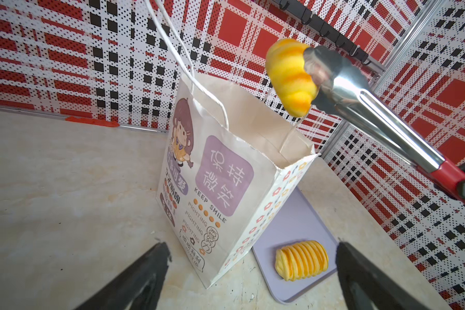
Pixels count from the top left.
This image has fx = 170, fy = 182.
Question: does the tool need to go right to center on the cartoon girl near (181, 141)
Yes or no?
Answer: No.

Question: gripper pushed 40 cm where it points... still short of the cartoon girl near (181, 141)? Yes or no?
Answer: No.

